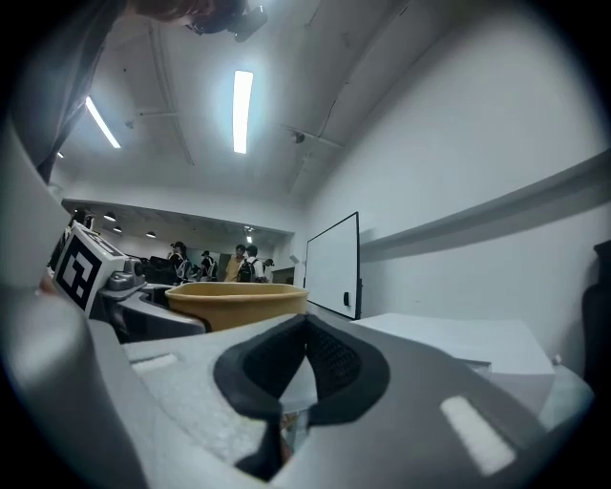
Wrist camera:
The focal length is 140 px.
Depth reading at the point at (377, 297), in meters? -> 1.2 m
Depth reading at the point at (293, 241), in meters? -> 3.3 m
Depth reading at the point at (411, 225), in meters? -> 0.9 m
Depth reading at the point at (206, 307), in meters? -> 0.1 m
Depth reading at the point at (304, 250), in meters? -> 3.2 m
